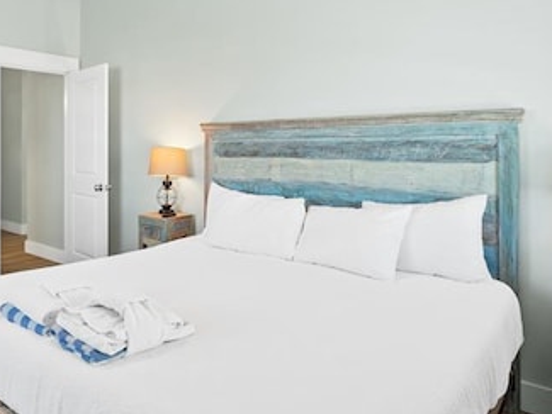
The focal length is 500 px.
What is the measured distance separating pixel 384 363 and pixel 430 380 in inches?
5.2

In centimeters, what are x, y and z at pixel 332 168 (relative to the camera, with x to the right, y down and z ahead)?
(33, -25, 331)

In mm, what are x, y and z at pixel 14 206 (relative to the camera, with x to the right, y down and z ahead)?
(-3692, 11, 6512)

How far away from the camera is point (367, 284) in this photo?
2588 millimetres

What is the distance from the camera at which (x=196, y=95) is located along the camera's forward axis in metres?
3.93

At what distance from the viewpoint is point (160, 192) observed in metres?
4.15

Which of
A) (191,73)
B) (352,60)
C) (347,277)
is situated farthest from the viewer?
(191,73)

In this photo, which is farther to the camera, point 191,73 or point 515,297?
point 191,73

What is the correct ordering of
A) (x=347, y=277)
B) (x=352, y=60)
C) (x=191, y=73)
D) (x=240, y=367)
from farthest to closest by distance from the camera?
(x=191, y=73), (x=352, y=60), (x=347, y=277), (x=240, y=367)

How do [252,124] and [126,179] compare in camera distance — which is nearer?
[252,124]

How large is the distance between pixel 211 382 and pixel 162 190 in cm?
286

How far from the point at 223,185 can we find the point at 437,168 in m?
1.47

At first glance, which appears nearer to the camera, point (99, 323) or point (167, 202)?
point (99, 323)

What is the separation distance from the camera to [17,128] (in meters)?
6.29

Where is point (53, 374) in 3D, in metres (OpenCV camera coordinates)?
(-0.67, 0.51, 1.46)

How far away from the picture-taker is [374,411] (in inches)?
54.9

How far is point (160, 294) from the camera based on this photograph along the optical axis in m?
2.22

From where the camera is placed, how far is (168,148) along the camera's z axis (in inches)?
154

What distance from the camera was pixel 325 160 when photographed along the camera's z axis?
3.33 meters

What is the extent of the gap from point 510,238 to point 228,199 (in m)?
1.59

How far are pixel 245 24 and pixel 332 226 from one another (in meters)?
1.70

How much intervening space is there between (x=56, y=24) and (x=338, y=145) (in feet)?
9.92

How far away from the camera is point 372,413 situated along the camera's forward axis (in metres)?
1.38
